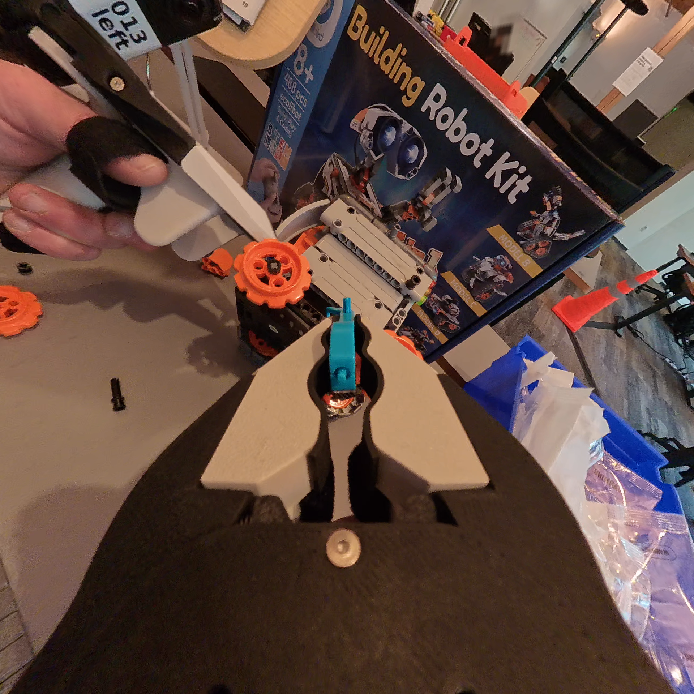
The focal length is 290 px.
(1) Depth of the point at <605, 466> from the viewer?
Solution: 12.4 inches.
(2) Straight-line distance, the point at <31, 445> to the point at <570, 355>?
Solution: 116.7 inches.
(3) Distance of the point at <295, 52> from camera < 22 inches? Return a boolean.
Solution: True
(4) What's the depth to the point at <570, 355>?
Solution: 92.9 inches.
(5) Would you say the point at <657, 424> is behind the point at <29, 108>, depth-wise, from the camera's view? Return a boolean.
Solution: True
